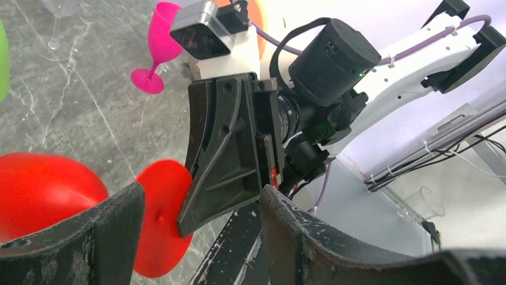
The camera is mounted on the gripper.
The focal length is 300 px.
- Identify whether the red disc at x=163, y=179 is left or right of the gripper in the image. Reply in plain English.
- That's left.
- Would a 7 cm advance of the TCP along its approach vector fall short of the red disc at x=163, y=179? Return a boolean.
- False
